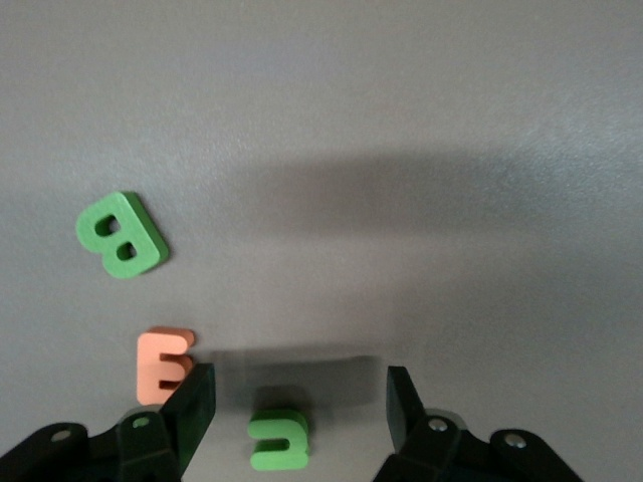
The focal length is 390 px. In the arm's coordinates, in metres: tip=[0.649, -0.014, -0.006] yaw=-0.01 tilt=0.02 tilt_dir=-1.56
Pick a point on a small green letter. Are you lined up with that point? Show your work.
Small green letter: pixel (278, 440)
Spot straight below the gripper: (300, 392)
Offset right in the image ~ -0.010 m
Offset up in the image ~ -0.021 m
Image right, in the arm's axes = (cos(yaw), sin(yaw)) = (cos(-0.01), sin(-0.01)) = (1.000, -0.010)
Image up, in the arm's axes = (-sin(yaw), cos(yaw)) = (0.010, 1.000)
Move = offset right * image right + offset up * image up = -0.010 * (1.000, -0.010) + (-0.021) * (0.010, 1.000) = (-0.010, -0.021) m
Target = tip + move = (0.649, -0.014) + (-0.010, -0.021) = (0.639, -0.035) m
Distance to move = sqrt((-0.010)**2 + (-0.021)**2) = 0.023 m
Lined up (within 0.02 m)? 0.023 >= 0.02, so no
